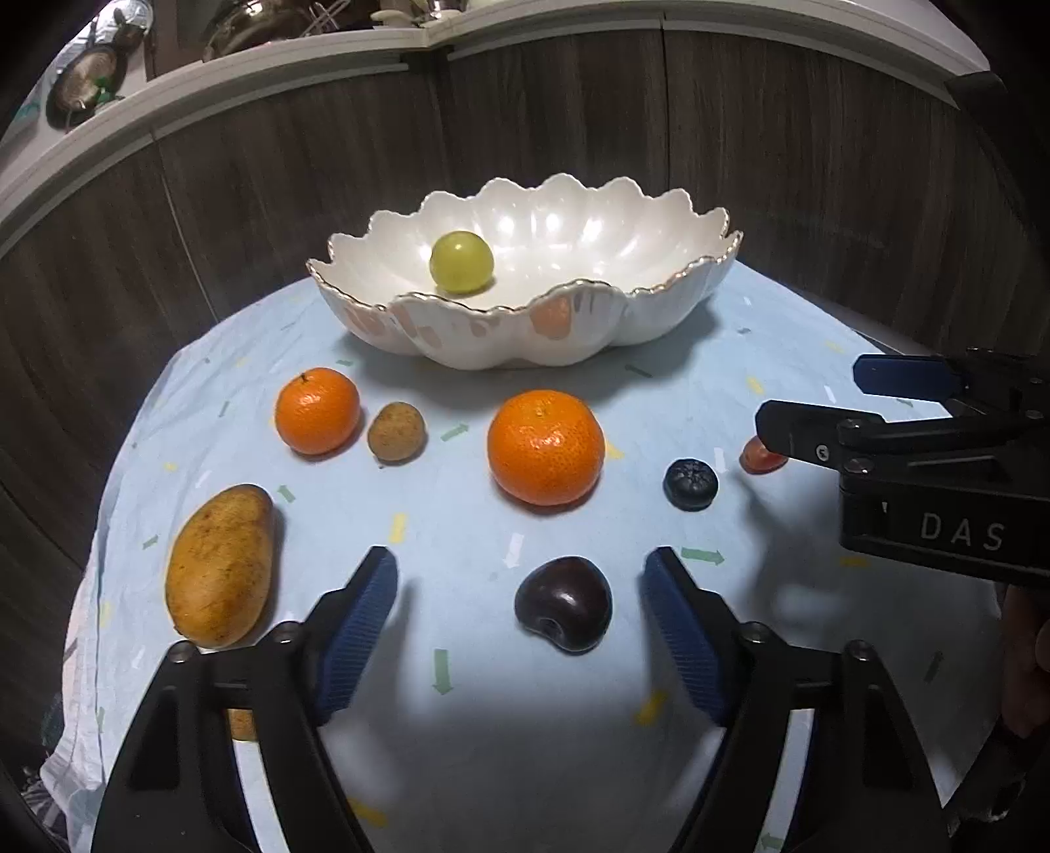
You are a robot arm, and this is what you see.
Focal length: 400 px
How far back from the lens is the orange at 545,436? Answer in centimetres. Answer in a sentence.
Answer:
Its depth is about 13.9 centimeters.
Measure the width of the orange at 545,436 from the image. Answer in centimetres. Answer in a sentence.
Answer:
It measures about 4.2 centimeters.
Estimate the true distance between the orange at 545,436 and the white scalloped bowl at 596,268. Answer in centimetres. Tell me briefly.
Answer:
~22.1 centimeters
